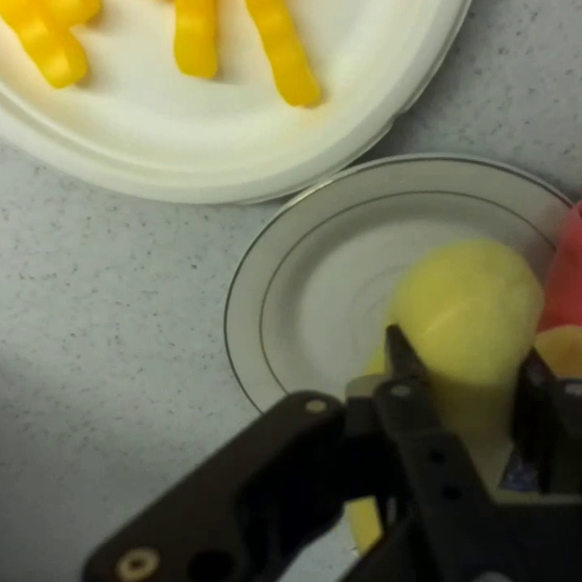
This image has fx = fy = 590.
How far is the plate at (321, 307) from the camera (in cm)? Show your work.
Real span ≈ 13.4 cm
Edge pixels: (226, 350), (525, 171)
Span in pixels = √((525 − 226)² + (350 − 171)²) = 348 px
Distance = focal length × real span ÷ span in pixels = 590 × 13.4 ÷ 348 = 22.7 cm
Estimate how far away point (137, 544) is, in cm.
8.5
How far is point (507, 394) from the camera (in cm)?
14.7
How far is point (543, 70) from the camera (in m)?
0.20
